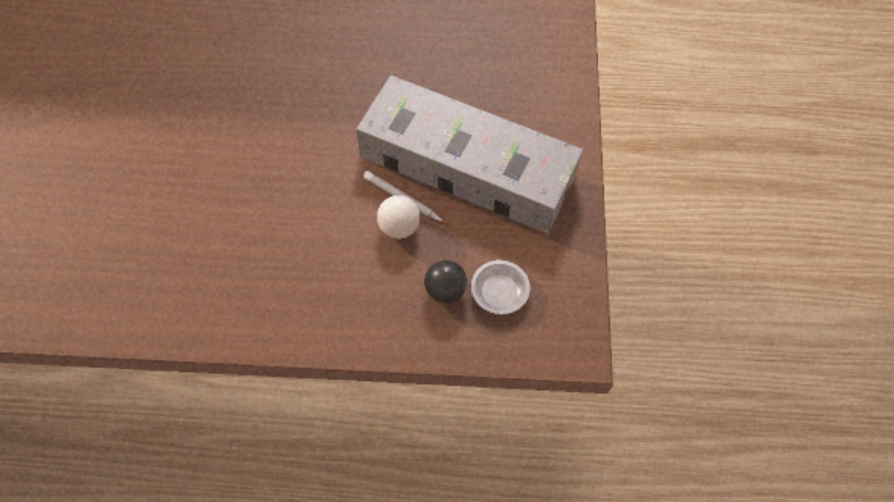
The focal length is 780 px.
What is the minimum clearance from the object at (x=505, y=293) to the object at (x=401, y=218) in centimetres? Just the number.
7.6
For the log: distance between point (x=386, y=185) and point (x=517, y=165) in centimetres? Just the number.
14.3
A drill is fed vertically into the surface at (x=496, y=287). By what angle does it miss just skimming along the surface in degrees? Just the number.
90
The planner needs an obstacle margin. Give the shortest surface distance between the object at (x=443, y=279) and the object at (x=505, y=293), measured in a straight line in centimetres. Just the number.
0.5
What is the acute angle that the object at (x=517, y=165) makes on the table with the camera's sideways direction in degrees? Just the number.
25
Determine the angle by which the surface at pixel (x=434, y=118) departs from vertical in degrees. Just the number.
90
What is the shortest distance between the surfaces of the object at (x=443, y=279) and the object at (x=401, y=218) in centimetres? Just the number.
4.4
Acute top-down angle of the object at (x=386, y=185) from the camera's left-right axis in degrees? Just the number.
35
